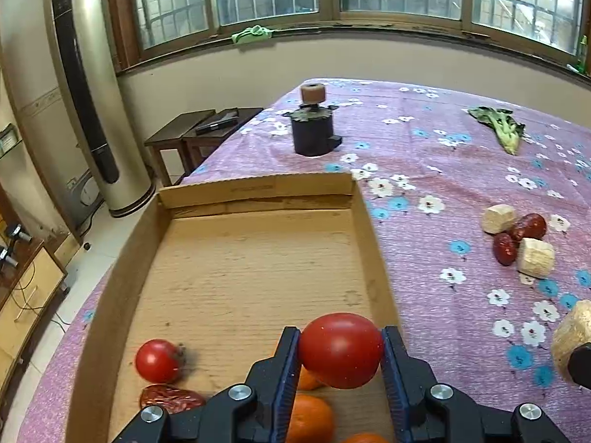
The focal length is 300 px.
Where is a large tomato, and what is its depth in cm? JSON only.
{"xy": [341, 350], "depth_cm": 10.2}
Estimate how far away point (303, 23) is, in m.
1.107
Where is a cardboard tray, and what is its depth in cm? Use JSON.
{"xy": [257, 250], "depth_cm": 25.6}
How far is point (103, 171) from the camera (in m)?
1.340
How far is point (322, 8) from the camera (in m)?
1.059
